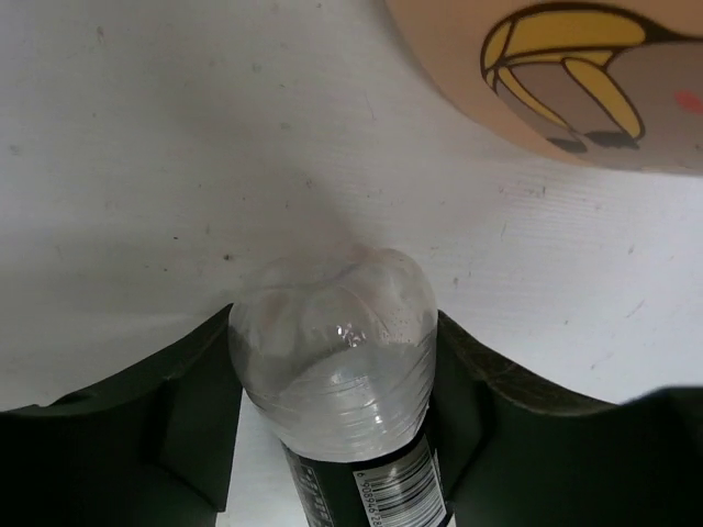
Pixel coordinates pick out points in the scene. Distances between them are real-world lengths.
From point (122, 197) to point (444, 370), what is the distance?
10.8cm

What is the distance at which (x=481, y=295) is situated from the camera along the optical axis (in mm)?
185

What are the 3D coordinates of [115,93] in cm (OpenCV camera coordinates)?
(-7.0, -5.1, 12.4)

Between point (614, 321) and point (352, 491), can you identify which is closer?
point (352, 491)

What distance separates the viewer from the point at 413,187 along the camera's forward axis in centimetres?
16.3

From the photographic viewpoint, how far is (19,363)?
0.129 m

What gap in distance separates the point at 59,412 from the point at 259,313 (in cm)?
7.5

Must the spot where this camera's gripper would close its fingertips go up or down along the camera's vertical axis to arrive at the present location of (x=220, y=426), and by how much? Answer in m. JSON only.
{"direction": "down", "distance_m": 0.026}

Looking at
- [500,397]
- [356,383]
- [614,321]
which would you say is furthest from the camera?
[614,321]

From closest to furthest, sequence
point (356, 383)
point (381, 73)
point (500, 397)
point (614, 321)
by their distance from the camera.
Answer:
point (500, 397)
point (356, 383)
point (381, 73)
point (614, 321)

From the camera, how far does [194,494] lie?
0.098 meters

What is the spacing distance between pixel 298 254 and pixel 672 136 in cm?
11.1

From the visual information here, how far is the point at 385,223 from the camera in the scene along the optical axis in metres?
0.162

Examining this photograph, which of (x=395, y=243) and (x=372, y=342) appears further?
(x=395, y=243)

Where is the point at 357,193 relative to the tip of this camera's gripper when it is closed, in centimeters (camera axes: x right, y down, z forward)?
(0.7, -4.4, 0.7)

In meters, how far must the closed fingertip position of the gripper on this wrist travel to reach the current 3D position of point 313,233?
0.031

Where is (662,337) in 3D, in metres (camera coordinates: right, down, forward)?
(0.171, 0.038, 0.235)

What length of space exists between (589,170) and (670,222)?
0.065 meters

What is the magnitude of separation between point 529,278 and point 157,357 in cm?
15.7

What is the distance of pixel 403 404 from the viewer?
12.2cm

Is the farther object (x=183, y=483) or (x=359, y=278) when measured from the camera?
(x=359, y=278)

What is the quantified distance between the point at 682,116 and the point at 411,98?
0.088m

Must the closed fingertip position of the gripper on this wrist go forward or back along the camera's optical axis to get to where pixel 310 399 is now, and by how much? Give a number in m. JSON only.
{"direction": "back", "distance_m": 0.027}

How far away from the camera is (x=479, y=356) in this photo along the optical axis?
0.099 m

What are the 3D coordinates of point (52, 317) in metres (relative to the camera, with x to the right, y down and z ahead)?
(-0.092, 0.015, 0.130)

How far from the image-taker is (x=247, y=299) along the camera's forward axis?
0.478 ft

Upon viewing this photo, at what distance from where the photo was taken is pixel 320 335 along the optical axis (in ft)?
0.411
